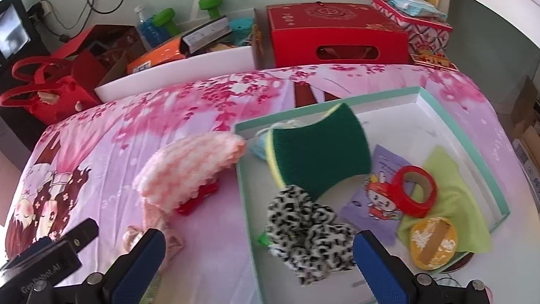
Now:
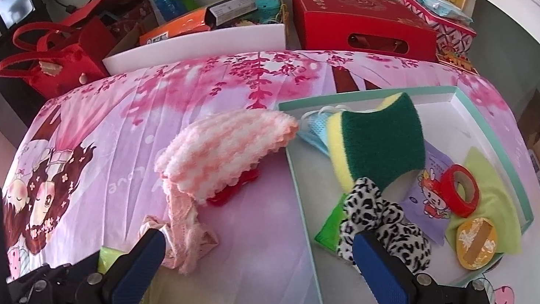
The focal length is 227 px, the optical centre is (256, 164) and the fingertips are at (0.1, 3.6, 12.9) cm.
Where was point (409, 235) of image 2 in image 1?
[331, 233]
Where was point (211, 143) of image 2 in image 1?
[172, 164]
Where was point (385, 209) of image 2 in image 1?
[315, 212]
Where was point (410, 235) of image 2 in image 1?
[331, 233]
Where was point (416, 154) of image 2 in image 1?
[358, 159]
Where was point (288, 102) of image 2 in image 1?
[244, 122]
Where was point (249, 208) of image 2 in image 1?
[209, 216]
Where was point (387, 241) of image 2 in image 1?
[314, 240]
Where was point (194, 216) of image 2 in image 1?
[163, 224]
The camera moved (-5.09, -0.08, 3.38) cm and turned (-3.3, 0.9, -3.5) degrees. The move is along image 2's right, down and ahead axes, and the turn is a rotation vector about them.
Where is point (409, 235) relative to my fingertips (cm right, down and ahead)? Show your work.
In image 1: (331, 233)
Lens distortion: too large to triangulate
Estimated depth ≈ 11.1 cm
Right of the camera ≈ 9.4 cm
Down from the camera ≈ 4.3 cm
Offset = (right, down, depth) - fingertips = (9.4, 4.3, 11.1) - (0.1, 3.6, 12.9) = (9.3, 0.7, -1.8) cm
Between the fingers? no
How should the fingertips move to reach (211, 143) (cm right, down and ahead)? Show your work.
In image 1: (172, 164)
Lens distortion: too large to triangulate
Estimated depth ≈ 18.1 cm
Right of the camera = (x - centre x) × depth / focal length = (211 - 256) × 18.1 / 227 = -3.6 cm
Down from the camera = (y - centre y) × depth / focal length = (143 - 164) × 18.1 / 227 = -1.7 cm
Offset = (right, down, depth) - fingertips = (-3.6, -1.7, 18.1) - (0.1, 3.6, 12.9) = (-3.7, -5.3, 5.2) cm
Between the fingers? no
